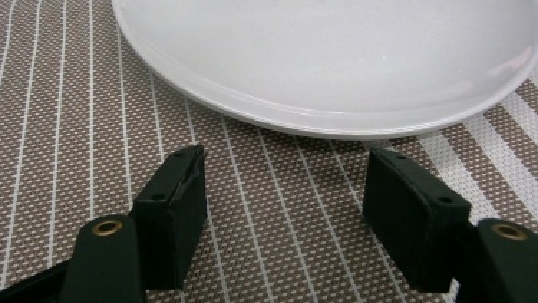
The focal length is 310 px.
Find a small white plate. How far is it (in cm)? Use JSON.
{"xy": [343, 59], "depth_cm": 14.0}
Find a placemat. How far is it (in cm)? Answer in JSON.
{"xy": [75, 121], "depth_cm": 12.5}
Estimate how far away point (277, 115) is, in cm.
10.5
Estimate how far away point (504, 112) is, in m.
0.13
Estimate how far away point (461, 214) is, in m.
0.07
